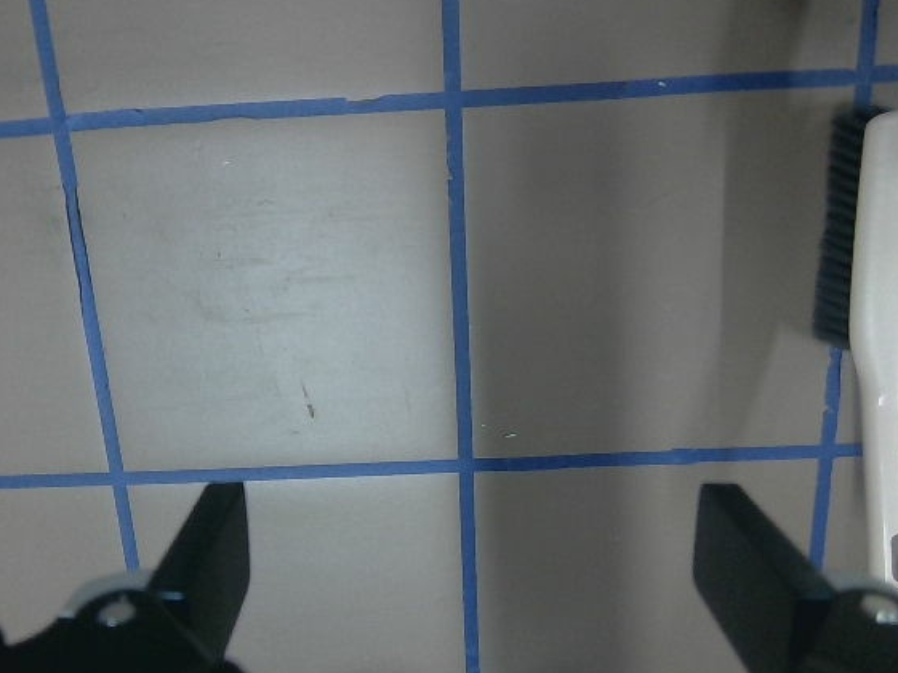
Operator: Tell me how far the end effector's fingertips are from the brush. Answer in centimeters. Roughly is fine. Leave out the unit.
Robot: 35
